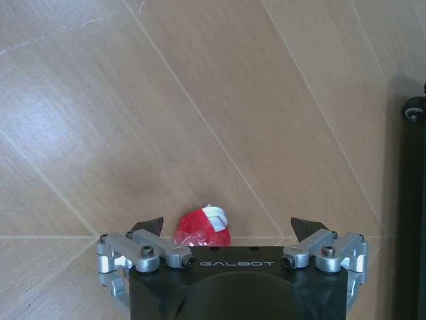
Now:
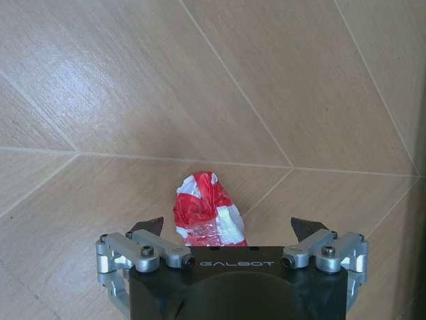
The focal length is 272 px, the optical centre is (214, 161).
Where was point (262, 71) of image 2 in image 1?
[256, 156]
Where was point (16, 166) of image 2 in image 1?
[39, 254]
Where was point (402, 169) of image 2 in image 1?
[372, 231]
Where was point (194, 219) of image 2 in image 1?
hidden
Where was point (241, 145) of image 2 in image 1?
[239, 220]
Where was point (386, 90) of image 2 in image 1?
[356, 165]
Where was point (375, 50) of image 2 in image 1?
[345, 133]
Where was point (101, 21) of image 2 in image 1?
[124, 120]
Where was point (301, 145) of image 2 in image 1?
[290, 217]
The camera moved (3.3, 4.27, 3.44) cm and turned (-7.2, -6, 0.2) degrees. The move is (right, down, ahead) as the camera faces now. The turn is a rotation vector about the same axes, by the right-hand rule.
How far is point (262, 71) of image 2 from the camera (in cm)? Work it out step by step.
Match in image 1: (256, 156)
Lens distortion: small
Corrected for the turn = (256, 156) rotated by (7.2, 6, -0.2) degrees = (286, 121)
Disparity in y = 121 - 71 = 50 px
Pixels from centre = 121 - 161 = -40 px
Depth = (focal length * move down - pixels from centre * move ahead) / disparity = (272 * 4.27 - (-40) * 3.44) / 50 = (1161.44 - (-137.6)) / 50 = 1299.04 / 50 = 26.0 cm
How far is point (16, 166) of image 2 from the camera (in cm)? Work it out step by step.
Match in image 1: (39, 254)
Lens distortion: small
Corrected for the turn = (39, 254) rotated by (7.2, 6, -0.2) degrees = (82, 214)
Disparity in x = 82 - 16 = 66 px
Pixels from centre = 82 - 214 = -132 px
Depth = (focal length * move right - pixels from centre * move ahead) / disparity = (272 * 3.3 - (-132) * 3.44) / 66 = (897.6 - (-454.08)) / 66 = 1351.68 / 66 = 20.5 cm
